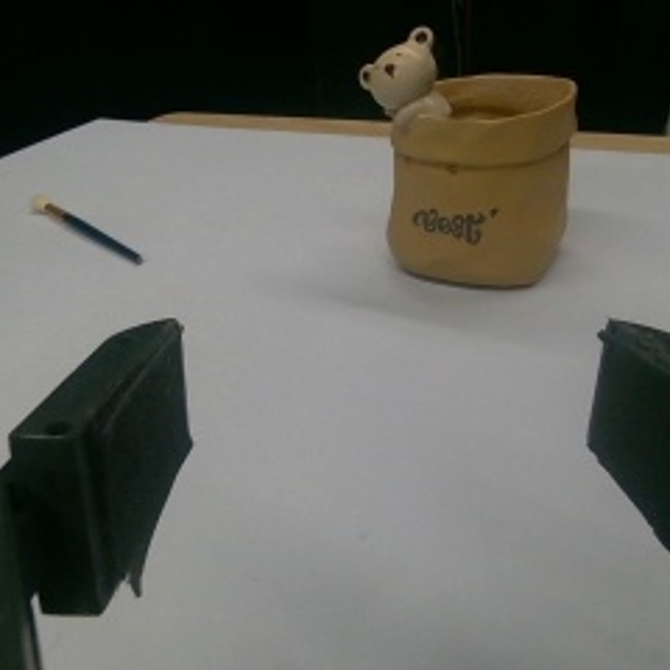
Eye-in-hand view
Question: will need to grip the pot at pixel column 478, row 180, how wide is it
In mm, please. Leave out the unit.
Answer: 73

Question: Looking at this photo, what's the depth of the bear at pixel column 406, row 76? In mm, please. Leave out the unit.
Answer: 240

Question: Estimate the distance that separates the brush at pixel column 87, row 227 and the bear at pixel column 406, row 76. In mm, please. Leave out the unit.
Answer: 254

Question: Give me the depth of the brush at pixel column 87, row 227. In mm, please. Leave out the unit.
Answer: 402

